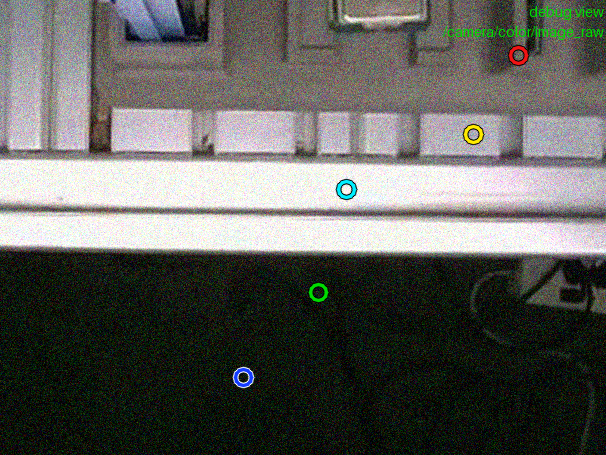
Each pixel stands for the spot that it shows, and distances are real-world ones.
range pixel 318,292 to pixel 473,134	0.87 metres.
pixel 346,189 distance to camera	0.31 metres.
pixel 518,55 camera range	0.29 metres.
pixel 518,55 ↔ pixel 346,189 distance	0.08 metres.
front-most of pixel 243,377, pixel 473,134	Pixel 473,134.
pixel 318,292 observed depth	1.17 metres.
